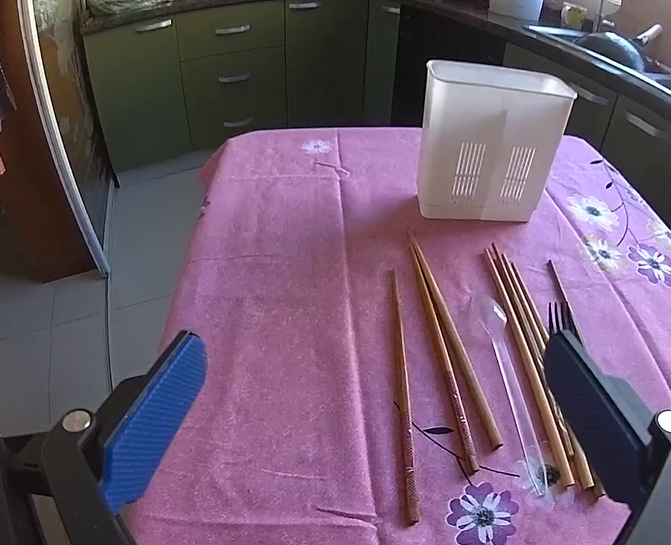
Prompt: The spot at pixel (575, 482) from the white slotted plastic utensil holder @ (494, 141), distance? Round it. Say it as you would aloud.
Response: Thirty-one centimetres

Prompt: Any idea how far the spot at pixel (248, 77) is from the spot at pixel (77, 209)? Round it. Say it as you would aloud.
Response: Ninety-five centimetres

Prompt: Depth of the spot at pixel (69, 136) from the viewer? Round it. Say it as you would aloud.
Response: One hundred twelve centimetres

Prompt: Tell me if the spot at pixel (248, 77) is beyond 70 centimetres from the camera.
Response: Yes

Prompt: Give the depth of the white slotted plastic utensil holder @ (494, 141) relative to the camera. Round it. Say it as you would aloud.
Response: Thirty-five centimetres

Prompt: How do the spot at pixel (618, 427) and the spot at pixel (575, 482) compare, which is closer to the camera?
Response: The spot at pixel (618, 427)

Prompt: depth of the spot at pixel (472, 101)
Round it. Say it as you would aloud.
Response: Thirty-two centimetres

